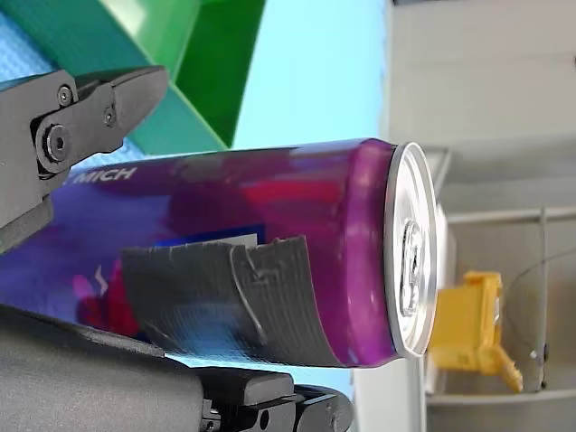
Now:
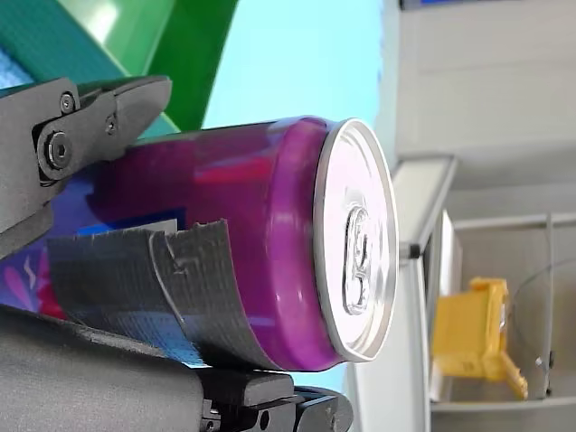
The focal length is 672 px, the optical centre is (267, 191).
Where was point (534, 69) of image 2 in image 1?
[528, 64]
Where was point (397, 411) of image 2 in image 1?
[393, 404]
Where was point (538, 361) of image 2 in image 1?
[533, 353]
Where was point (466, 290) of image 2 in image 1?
[460, 284]
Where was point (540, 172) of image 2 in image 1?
[533, 166]
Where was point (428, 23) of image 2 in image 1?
[422, 18]
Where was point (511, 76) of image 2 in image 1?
[505, 71]
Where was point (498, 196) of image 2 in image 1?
[492, 190]
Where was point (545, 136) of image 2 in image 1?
[539, 131]
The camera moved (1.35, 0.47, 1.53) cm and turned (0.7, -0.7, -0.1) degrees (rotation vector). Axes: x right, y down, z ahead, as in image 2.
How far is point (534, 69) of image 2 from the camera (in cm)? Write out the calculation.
Same point in image 1: (528, 64)
Lens distortion: too large to triangulate
Estimated depth ≈ 214.7 cm
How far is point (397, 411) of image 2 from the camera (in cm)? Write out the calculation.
Same point in image 1: (393, 404)
Lens distortion: too large to triangulate
Estimated depth ≈ 176.9 cm
